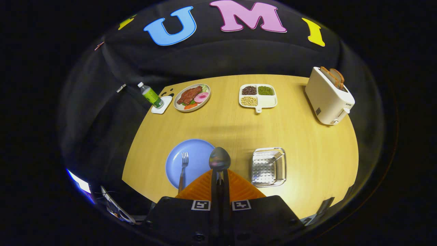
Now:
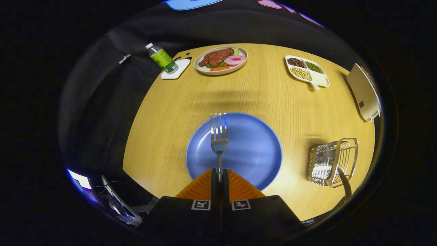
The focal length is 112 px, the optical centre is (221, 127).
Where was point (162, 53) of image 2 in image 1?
[150, 92]
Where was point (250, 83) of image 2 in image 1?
[208, 117]
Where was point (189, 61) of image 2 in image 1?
[171, 98]
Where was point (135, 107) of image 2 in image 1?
[132, 134]
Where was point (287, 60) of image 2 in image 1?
[242, 90]
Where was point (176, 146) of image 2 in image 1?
[161, 162]
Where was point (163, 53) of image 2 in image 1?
[151, 92]
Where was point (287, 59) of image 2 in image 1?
[242, 89]
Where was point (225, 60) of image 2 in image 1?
[194, 99]
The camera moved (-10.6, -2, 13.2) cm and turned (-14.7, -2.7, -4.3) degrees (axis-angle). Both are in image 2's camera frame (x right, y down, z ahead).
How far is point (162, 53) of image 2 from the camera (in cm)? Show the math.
In image 1: (150, 92)
Lens distortion: too large to triangulate
Depth ≈ 29.9 cm
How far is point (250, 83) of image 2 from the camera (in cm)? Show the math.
In image 1: (208, 117)
Lens distortion: too large to triangulate
Depth ≈ 29.3 cm
